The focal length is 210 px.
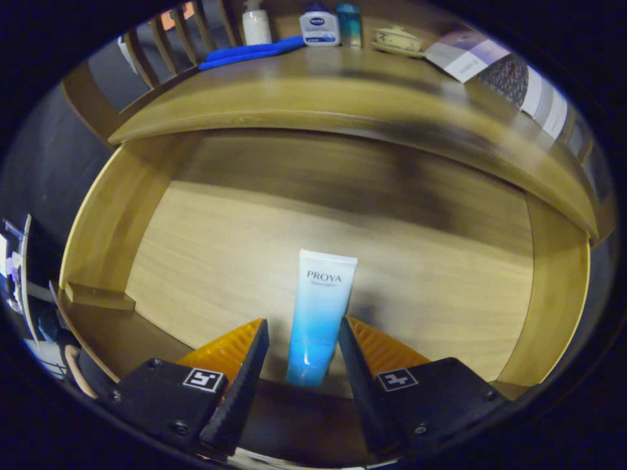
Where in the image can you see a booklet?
(490,68)

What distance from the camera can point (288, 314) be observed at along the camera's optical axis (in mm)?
170

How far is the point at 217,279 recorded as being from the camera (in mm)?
183

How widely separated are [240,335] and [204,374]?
0.05m

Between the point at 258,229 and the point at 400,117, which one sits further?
the point at 258,229

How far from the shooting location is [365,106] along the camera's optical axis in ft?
0.26

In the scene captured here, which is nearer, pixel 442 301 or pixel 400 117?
pixel 400 117

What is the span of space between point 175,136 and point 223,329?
282 mm

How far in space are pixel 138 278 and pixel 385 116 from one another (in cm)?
29.6

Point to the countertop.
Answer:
(340, 98)

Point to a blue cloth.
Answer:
(252, 52)

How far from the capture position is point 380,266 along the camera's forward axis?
18.1 cm

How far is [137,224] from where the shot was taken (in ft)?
0.65

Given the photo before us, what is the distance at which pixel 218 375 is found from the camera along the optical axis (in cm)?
6.3

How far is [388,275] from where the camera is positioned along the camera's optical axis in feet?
0.58

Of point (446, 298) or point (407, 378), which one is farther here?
point (446, 298)

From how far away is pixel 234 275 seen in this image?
183mm

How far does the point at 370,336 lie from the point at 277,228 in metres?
0.14

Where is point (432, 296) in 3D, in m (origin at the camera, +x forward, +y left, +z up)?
(0.168, -0.113, -0.066)

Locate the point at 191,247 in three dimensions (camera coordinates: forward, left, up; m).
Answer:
(0.194, 0.129, -0.015)

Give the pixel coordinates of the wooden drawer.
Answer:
(98, 215)

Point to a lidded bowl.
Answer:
(397, 40)

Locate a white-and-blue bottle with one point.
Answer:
[319,27]
